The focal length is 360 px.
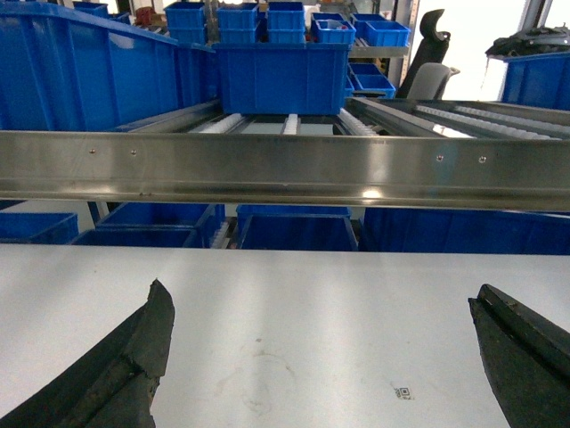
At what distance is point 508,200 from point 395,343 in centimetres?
27.7

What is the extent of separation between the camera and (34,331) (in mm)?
421

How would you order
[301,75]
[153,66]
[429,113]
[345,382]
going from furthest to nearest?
[429,113], [301,75], [153,66], [345,382]

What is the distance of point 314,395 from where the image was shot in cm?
34.9

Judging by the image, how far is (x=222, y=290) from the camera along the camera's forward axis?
0.483 meters

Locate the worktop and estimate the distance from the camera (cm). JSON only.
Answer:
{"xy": [311, 303], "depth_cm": 46.2}

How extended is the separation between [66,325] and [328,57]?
31.27 inches

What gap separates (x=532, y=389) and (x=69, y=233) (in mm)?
1661

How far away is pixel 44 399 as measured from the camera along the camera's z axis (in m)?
0.069

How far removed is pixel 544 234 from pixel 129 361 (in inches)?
38.71

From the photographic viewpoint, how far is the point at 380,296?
0.477 meters

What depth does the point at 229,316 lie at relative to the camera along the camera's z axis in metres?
0.440

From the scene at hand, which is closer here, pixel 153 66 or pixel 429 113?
pixel 153 66

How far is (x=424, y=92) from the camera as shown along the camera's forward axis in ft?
5.065

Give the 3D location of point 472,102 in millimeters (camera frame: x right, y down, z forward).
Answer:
(672, -444, 1341)

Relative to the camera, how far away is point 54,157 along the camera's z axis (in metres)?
0.483

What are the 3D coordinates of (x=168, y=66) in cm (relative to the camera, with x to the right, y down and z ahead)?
(-28.5, -35.5, 82.1)

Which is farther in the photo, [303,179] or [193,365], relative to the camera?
[303,179]
